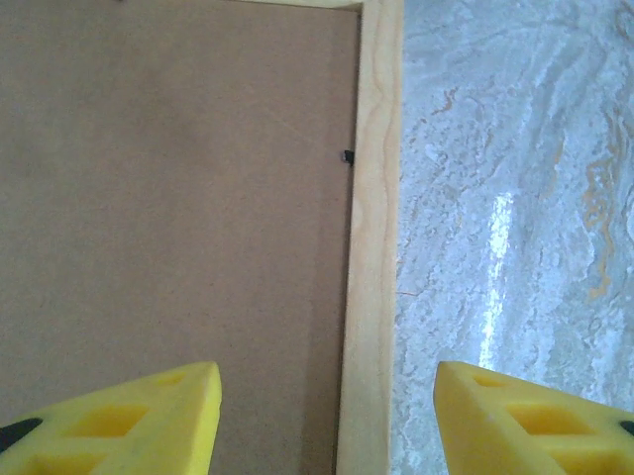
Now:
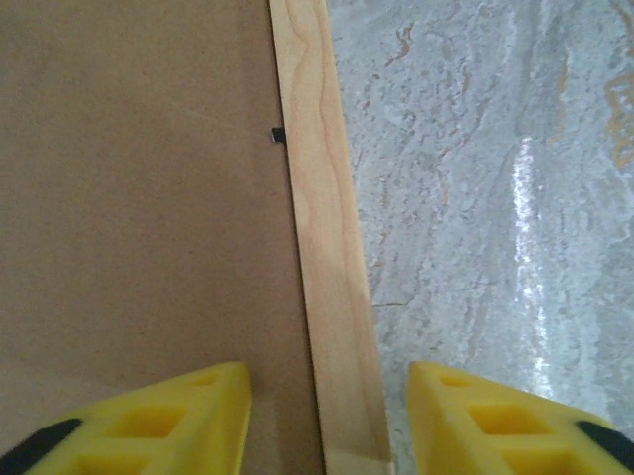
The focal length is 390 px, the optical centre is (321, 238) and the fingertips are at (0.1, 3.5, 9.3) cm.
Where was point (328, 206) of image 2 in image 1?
[377, 217]
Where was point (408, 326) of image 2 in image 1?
[415, 312]
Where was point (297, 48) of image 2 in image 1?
[375, 96]
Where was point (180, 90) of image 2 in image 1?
[277, 104]
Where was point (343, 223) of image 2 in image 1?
[386, 232]
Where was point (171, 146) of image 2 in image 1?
[262, 146]
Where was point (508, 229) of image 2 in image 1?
[501, 255]
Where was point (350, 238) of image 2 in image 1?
[389, 245]
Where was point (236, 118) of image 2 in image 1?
[317, 135]
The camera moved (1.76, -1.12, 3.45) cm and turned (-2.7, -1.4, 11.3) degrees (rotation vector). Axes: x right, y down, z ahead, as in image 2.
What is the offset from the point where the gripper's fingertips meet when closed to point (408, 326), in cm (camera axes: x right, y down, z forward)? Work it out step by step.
Same point in image 1: (415, 312)
Lens distortion: small
Without the rotation = (415, 312) rotated by (2.7, 1.4, -11.3) degrees = (435, 273)
Parallax in y = 273 - 326 = -53 px
Pixels from centre = 273 - 238 = 35 px
Depth = (focal length * move down - pixels from centre * move ahead) / parallax = (390 * (-1.12) - 35 * 3.45) / (-53) = (-436.8 - 120.75) / (-53) = -557.55 / (-53) = 10.5 cm
Right of the camera = (x - centre x) * depth / focal length = (408 - 321) * 10.5 / 390 = 2.3 cm
Down from the camera = (y - centre y) * depth / focal length = (326 - 238) * 10.5 / 390 = 2.4 cm
From the fingertips = (right, down, depth) - fingertips = (2.3, 2.4, 10.5) - (0.1, 3.5, 9.3) = (2.2, -1.1, 1.2) cm
Is that point where the fingertips would close? no
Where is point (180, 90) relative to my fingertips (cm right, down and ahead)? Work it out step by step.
Same point in image 1: (277, 104)
Lens distortion: small
Without the rotation = (277, 104) rotated by (2.7, 1.4, -11.3) degrees = (258, 94)
Parallax in x = 258 - 180 = 78 px
Pixels from centre = 258 - 321 = -63 px
Depth = (focal length * move right - pixels from centre * move ahead) / parallax = (390 * 1.76 - (-63) * 3.45) / 78 = (686.4 - (-217.35)) / 78 = 903.75 / 78 = 11.6 cm
Right of the camera = (x - centre x) * depth / focal length = (180 - 321) * 11.6 / 390 = -4.2 cm
Down from the camera = (y - centre y) * depth / focal length = (90 - 238) * 11.6 / 390 = -4.4 cm
From the fingertips = (right, down, depth) - fingertips = (-4.2, -4.4, 11.6) - (0.1, 3.5, 9.3) = (-4.3, -7.9, 2.3) cm
Is that point where the fingertips would close? no
